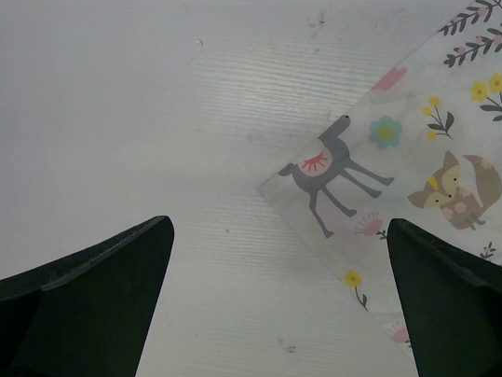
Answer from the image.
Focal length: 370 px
Input: Along the direction of approach, how far does the placemat seen at <449, 148> lie ahead of the tips?
A) 0.07 m
B) 0.12 m
C) 0.34 m
D) 0.20 m
Output: B) 0.12 m
Input: gripper has to go right for the placemat seen at <449, 148>?
A) No
B) Yes
Output: B) Yes
